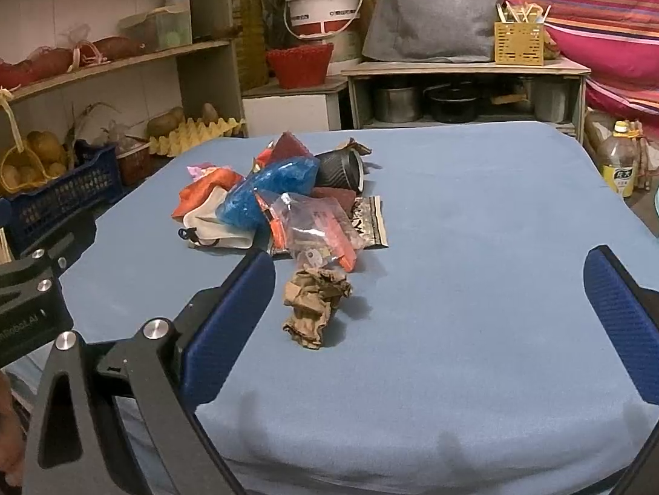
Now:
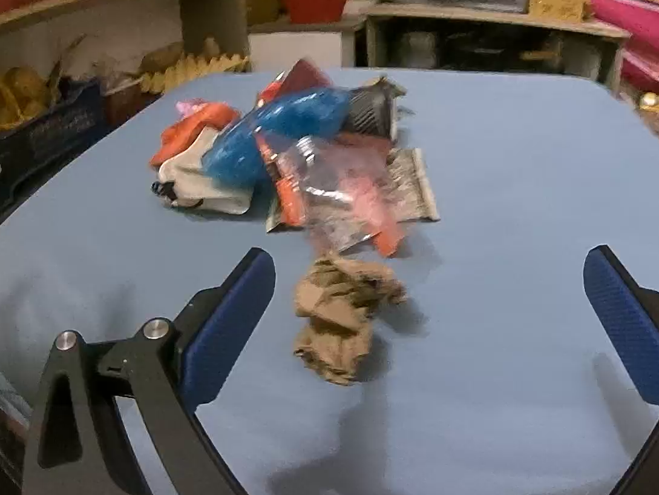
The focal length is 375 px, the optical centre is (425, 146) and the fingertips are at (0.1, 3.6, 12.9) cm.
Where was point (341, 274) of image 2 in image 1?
[313, 279]
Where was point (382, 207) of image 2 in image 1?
[345, 239]
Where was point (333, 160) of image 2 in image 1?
[308, 208]
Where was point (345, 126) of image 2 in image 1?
[319, 183]
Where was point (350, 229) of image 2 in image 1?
[322, 254]
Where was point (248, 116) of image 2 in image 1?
[248, 178]
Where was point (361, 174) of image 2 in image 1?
[330, 217]
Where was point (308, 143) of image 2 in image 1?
[287, 196]
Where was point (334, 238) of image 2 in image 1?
[312, 261]
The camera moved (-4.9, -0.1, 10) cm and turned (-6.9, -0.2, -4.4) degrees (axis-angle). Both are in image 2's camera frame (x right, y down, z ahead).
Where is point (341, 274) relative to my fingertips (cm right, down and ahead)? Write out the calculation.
Match in image 1: (313, 279)
Lens distortion: too large to triangulate
Estimated depth ≈ 17.5 cm
Right of the camera ≈ -4.2 cm
Down from the camera ≈ 6.4 cm
From the fingertips = (right, down, depth) - fingertips = (-4.2, 6.4, 17.5) - (0.1, 3.6, 12.9) = (-4.3, 2.8, 4.6) cm
Between the fingers? no
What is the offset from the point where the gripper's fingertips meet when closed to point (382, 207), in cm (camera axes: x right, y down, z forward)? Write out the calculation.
Match in image 1: (345, 239)
Lens distortion: too large to triangulate
Estimated depth ≈ 22.6 cm
Right of the camera = (x - centre x) × depth / focal length = (382 - 425) × 22.6 / 375 = -2.6 cm
Down from the camera = (y - centre y) × depth / focal length = (207 - 146) × 22.6 / 375 = 3.7 cm
From the fingertips = (right, down, depth) - fingertips = (-2.6, 3.7, 22.6) - (0.1, 3.6, 12.9) = (-2.7, 0.1, 9.7) cm
Between the fingers? no
